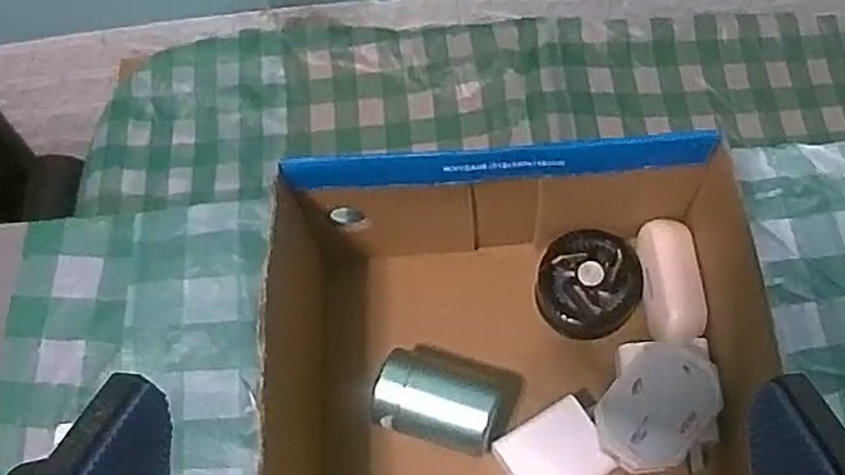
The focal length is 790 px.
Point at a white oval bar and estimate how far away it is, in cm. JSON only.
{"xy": [675, 279], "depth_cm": 42.2}
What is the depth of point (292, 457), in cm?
35.4
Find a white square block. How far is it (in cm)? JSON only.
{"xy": [557, 455], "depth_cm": 38.4}
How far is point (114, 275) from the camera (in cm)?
47.7
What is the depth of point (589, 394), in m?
0.425
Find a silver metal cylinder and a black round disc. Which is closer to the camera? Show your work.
Silver metal cylinder: pixel (442, 401), depth: about 38.7 cm
Black round disc: pixel (589, 282), depth: about 43.1 cm
Compare the depths: 38.7 < 43.1
Answer: silver metal cylinder
